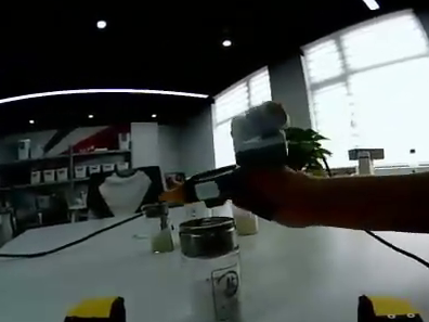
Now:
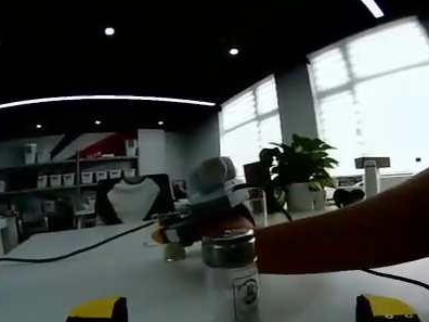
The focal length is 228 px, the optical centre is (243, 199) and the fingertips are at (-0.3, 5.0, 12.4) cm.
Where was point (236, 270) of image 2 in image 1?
[215, 260]
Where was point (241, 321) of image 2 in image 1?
[222, 315]
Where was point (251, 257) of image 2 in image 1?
[232, 247]
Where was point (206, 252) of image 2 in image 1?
[184, 241]
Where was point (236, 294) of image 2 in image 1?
[215, 286]
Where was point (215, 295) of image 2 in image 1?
[193, 288]
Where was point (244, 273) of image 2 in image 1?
[224, 264]
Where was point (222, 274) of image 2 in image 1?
[201, 265]
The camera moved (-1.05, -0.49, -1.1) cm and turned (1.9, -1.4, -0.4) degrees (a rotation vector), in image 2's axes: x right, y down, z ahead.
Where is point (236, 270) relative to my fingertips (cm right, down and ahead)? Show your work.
In image 1: (215, 260)
Lens distortion: small
Without the rotation = (215, 260) rotated by (-1.9, 1.4, 0.4) degrees = (220, 268)
Shift in x = 220 - 236 = -16 px
Pixels from centre = 220 - 243 = -23 px
Depth = (focal length × move right - pixels from centre × move ahead) / shift = (228 × (-1.05) - (-23) × (-1.1)) / (-16) = (-239.4 - 25.3) / (-16) = -264.7 / (-16) = 16.5 cm
Right of the camera ≈ -0.5 cm
Down from the camera ≈ 5.3 cm
Offset = (right, down, depth) - fingertips = (-0.5, 5.3, 16.5) - (-0.3, 5.0, 12.4) = (-0.2, 0.3, 4.1) cm
Between the fingers? no
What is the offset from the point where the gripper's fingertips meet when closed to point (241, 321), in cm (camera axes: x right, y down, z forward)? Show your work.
In image 1: (222, 315)
Lens distortion: significant, but it mostly cancels in the depth
Without the rotation = (222, 315) rotated by (-1.9, 1.4, 0.4) degrees = (226, 324)
Shift in x = 226 - 241 = -15 px
Pixels from centre = 226 - 243 = -17 px
Depth = (focal length × move right - pixels from centre × move ahead) / shift = (228 × (-1.05) - (-17) × (-1.1)) / (-15) = (-239.4 - 18.7) / (-15) = -258.1 / (-15) = 17.2 cm
Right of the camera ≈ -0.2 cm
Down from the camera ≈ 10.2 cm
Offset = (right, down, depth) - fingertips = (-0.2, 10.2, 17.2) - (-0.3, 5.0, 12.4) = (0.1, 5.2, 4.8) cm
Between the fingers? no
